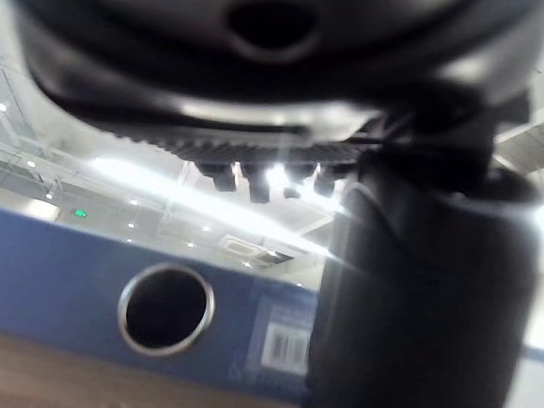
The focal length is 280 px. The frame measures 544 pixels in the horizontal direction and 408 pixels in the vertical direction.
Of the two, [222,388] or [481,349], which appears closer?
[481,349]

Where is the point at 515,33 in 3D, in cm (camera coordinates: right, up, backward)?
(3.6, 2.5, -4.0)

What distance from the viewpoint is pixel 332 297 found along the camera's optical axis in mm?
62

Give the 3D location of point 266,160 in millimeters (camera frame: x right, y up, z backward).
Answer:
(-1, 11, -72)

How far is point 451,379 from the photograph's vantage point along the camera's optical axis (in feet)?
0.157

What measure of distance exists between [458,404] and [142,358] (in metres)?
0.118

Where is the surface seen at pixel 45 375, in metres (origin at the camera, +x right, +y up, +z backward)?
(-0.078, -0.059, -0.096)

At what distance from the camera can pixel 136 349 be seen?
0.119 metres

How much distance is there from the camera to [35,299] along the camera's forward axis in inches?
4.60

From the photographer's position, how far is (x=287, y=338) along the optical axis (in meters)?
0.137

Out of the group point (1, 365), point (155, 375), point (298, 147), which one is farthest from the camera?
point (155, 375)

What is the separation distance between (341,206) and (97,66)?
0.054m

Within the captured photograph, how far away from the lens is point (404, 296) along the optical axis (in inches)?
1.98

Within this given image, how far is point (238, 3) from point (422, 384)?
7.0cm

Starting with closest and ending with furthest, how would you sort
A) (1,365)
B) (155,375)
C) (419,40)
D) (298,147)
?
(419,40) < (298,147) < (1,365) < (155,375)

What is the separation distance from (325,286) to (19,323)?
0.126 meters

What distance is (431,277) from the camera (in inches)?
1.89

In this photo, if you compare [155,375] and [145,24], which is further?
[155,375]

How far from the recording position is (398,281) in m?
0.052

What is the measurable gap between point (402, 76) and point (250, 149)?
35 mm

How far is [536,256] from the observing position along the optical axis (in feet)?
0.157

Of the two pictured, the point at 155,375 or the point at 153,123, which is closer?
the point at 153,123
